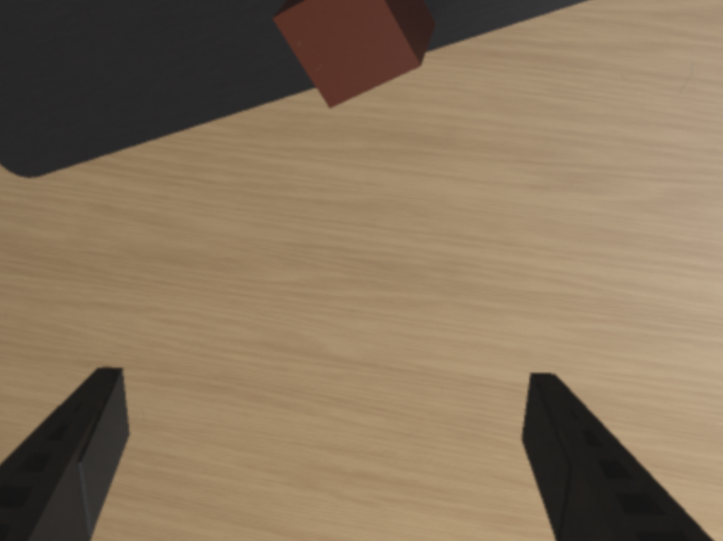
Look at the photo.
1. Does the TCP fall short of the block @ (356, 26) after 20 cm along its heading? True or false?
False
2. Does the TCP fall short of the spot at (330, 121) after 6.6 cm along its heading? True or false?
True
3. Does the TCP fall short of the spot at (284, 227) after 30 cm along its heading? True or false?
False
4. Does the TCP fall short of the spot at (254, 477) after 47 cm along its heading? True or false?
False
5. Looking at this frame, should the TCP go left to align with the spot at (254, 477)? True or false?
True
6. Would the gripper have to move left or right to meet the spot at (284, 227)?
The answer is left.
